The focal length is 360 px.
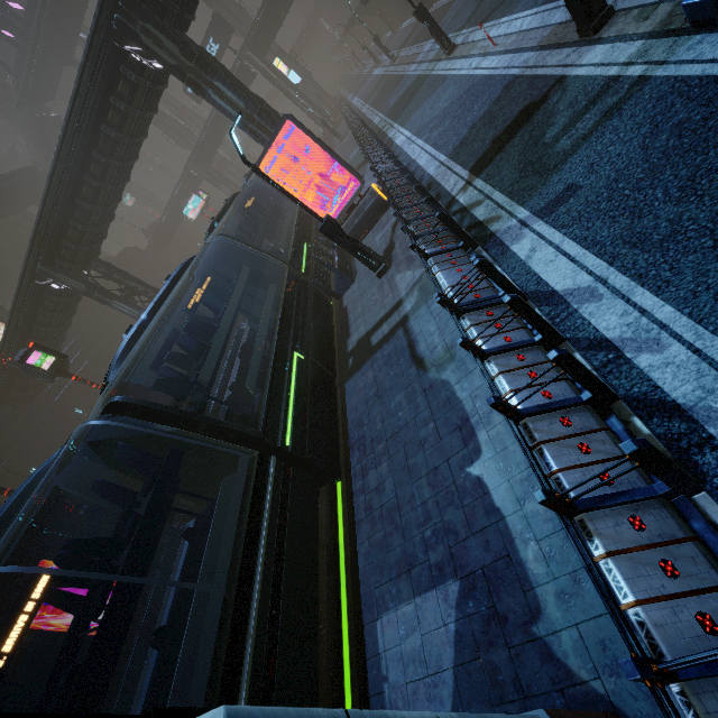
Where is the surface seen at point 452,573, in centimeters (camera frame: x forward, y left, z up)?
(495, -129, -296)

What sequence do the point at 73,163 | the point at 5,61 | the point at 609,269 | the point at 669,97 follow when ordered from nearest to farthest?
1. the point at 609,269
2. the point at 669,97
3. the point at 73,163
4. the point at 5,61

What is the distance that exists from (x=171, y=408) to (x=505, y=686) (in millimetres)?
6230

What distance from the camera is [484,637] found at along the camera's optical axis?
4.25 metres

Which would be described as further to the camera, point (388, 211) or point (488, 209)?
point (388, 211)

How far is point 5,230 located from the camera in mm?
49469

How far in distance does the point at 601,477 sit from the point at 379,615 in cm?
404

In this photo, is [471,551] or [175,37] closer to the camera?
[471,551]

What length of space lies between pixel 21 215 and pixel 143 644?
67959 millimetres

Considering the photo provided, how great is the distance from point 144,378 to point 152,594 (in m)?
33.4

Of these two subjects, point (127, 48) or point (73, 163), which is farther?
point (73, 163)

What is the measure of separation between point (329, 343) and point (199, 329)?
4185 millimetres

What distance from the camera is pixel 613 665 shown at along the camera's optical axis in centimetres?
329

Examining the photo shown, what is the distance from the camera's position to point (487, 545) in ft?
15.6

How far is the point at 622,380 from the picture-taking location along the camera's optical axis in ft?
14.3

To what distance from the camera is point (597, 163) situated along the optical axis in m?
6.40

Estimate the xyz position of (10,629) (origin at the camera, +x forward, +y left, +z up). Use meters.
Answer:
(3.64, 3.53, -2.75)

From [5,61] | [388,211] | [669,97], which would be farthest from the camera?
[5,61]

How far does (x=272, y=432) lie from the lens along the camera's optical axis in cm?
746

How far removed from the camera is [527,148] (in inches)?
331

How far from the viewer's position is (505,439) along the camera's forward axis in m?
5.27

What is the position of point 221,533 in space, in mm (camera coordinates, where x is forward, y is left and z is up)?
(5641, 2159, -2741)

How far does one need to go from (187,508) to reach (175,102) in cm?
6542
